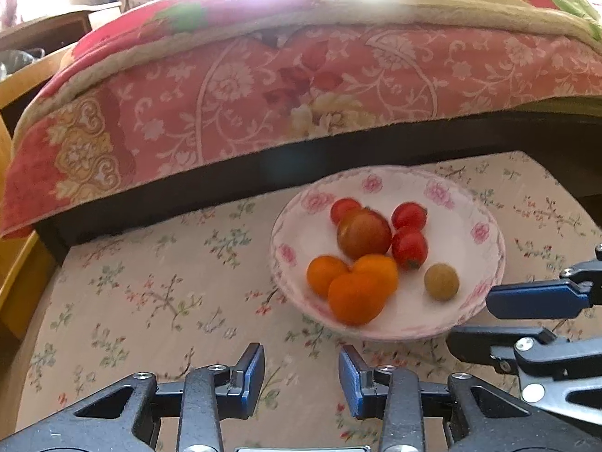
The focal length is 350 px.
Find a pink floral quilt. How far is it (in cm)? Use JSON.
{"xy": [304, 82], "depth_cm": 29.6}
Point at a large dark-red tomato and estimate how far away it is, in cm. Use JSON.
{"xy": [364, 234], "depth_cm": 24.8}
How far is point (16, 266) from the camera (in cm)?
59.4
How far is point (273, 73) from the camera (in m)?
0.29
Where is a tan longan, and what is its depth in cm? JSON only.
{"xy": [442, 281], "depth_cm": 22.7}
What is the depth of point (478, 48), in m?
0.28
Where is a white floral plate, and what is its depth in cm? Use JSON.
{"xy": [474, 234], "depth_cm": 25.8}
